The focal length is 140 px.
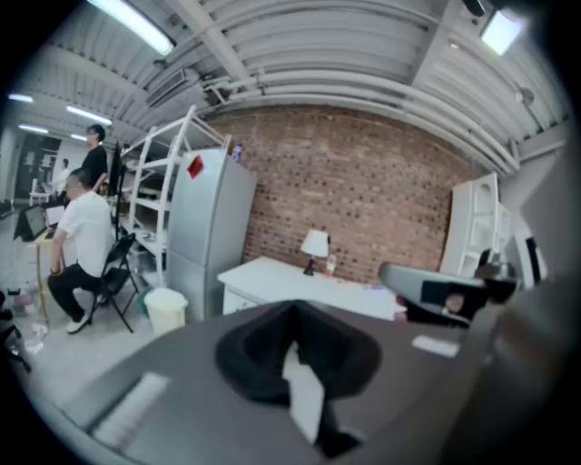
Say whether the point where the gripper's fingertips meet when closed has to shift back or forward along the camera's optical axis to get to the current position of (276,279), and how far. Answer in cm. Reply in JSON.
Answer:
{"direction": "forward", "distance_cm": 75.9}

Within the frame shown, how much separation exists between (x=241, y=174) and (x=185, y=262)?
2.762ft

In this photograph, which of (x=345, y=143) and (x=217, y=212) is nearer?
(x=217, y=212)

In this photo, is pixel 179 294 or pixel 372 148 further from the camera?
pixel 372 148

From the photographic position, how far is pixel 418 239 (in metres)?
1.052

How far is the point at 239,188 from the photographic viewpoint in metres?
1.071

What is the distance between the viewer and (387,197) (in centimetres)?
111.5

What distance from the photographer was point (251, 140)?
1402 millimetres

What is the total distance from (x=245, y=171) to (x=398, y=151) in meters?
1.514

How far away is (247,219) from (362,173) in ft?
3.972

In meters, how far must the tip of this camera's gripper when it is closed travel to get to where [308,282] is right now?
0.872

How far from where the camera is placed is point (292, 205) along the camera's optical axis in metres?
1.315

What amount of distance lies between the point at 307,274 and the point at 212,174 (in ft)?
3.332

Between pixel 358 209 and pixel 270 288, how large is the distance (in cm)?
100.3

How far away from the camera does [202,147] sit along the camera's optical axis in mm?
1453

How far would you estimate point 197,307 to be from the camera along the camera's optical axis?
90.6 cm

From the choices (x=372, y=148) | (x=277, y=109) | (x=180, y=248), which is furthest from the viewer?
(x=277, y=109)

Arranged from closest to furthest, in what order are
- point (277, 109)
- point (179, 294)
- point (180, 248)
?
point (179, 294), point (180, 248), point (277, 109)

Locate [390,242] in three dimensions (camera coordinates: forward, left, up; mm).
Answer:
(1119, -927, -110)

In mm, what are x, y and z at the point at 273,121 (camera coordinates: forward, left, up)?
(1341, 212, 1288)

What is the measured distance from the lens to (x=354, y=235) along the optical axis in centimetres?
119.4

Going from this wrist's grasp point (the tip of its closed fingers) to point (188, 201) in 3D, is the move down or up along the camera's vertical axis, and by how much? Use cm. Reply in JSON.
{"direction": "up", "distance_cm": 28.2}

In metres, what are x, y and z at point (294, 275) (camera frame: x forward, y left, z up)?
(0.997, -0.021, -0.334)

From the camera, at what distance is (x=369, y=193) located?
1153 mm

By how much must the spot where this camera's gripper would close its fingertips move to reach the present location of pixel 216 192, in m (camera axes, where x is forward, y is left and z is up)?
(0.731, 0.517, 0.313)

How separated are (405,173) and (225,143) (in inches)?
78.65

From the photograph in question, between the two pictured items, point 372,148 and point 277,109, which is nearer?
point 372,148
